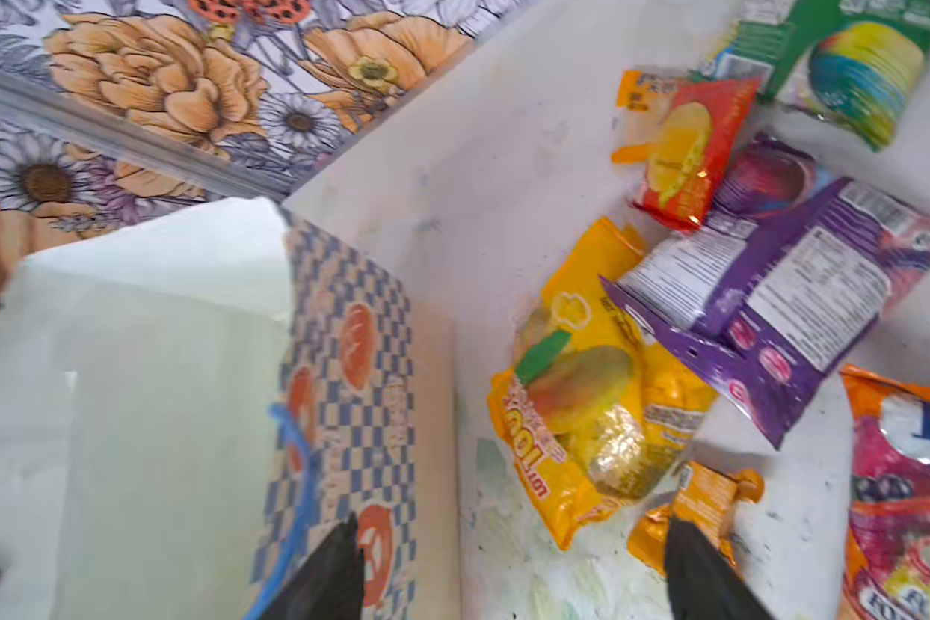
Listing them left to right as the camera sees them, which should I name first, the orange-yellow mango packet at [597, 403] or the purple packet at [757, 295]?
The orange-yellow mango packet
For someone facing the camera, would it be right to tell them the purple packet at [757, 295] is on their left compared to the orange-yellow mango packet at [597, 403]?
Yes
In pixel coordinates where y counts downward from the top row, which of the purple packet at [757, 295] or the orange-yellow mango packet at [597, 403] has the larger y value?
The orange-yellow mango packet
